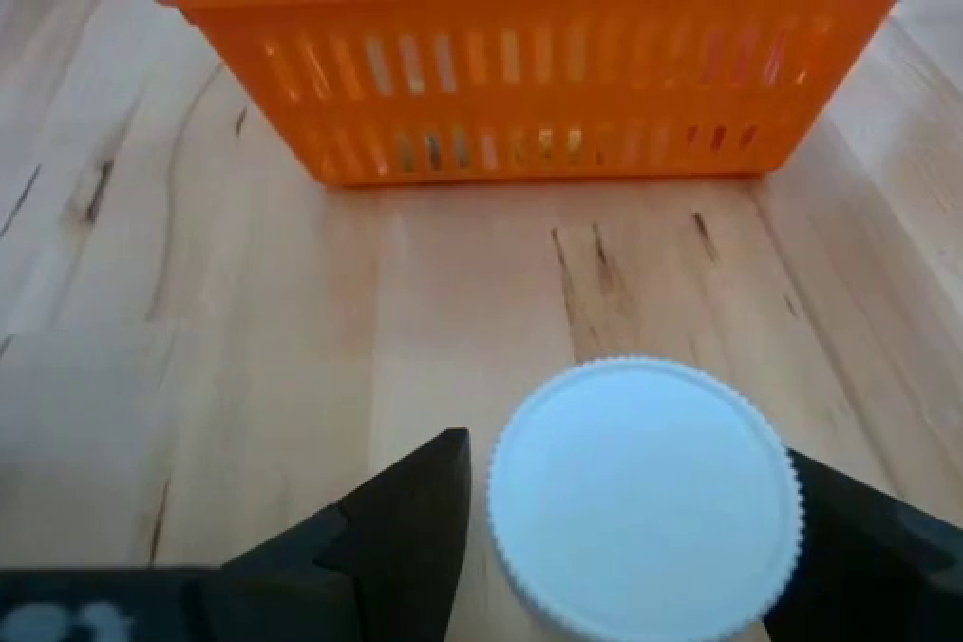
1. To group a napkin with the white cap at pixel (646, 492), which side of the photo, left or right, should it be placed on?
Right
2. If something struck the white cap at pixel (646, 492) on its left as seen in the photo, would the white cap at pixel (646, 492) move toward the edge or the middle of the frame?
The edge
